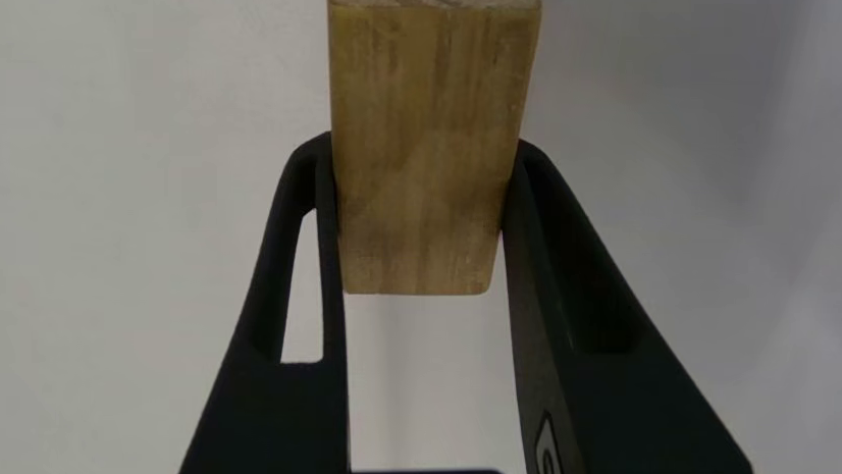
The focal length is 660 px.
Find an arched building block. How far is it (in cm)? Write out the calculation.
Pixel: (431, 115)
Opposite edges: (331, 112), (523, 112)
Span in the image = 523 − 331 = 192 px
Actual span ≈ 2.9 cm
Depth = focal length × actual span ÷ span in the image = 660 × 2.9 ÷ 192 = 10.0 cm
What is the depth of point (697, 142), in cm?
14.4
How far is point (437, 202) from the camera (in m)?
0.110
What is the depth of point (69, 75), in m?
0.166
